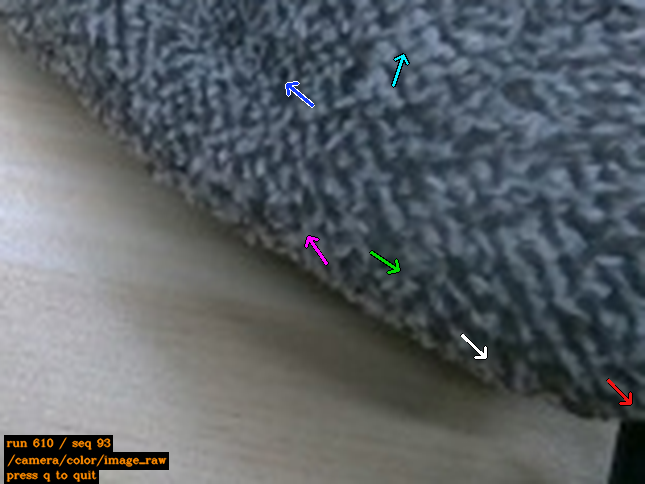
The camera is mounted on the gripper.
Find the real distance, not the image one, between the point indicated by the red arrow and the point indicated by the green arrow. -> 2.2 centimeters
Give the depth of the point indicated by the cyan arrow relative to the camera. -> 8.5 centimeters
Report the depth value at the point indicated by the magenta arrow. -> 8.8 centimeters
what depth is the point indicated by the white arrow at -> 8.4 centimeters
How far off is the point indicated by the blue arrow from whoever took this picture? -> 9.0 centimeters
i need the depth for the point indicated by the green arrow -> 8.3 centimeters
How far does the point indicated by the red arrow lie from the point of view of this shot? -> 8.2 centimeters
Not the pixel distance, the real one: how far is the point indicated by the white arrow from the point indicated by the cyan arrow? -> 2.8 centimeters
